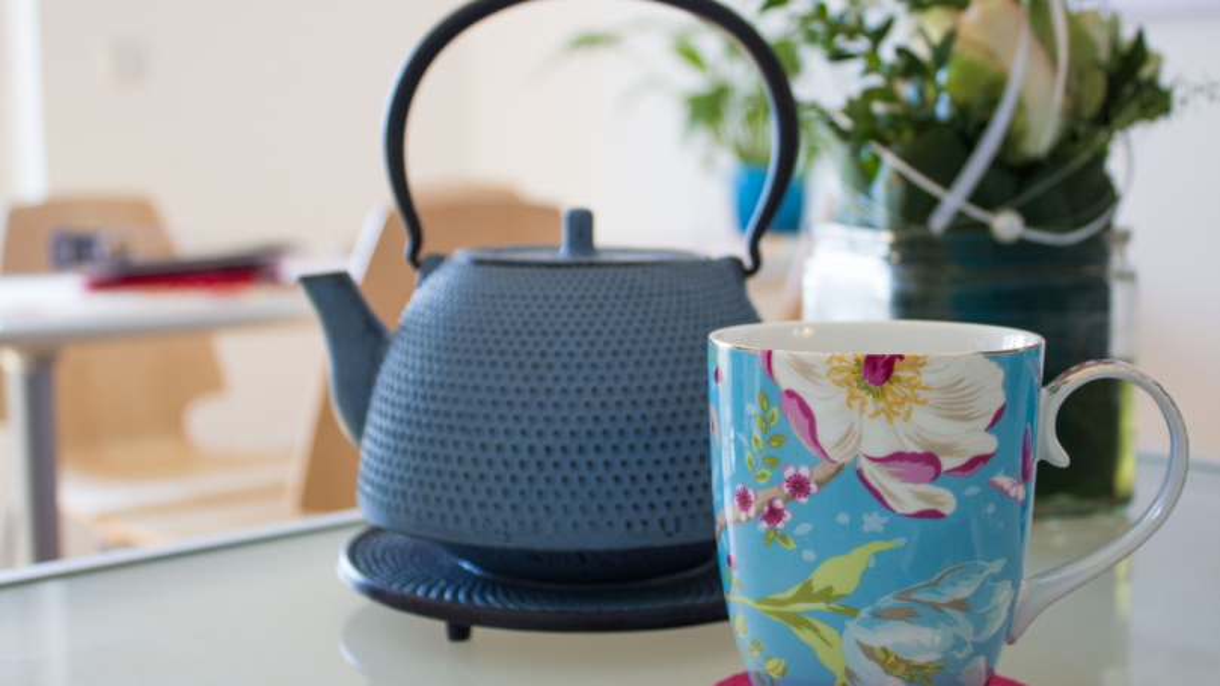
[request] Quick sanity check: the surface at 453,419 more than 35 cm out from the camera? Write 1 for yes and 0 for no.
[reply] 1
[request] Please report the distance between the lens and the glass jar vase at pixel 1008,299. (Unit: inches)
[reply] Its depth is about 25 in.
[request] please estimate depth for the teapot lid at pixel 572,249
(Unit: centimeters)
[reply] 59 cm, roughly.
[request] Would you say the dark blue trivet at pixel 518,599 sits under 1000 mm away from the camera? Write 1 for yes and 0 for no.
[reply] 1
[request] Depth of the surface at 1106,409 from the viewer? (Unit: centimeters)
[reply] Close to 64 cm.
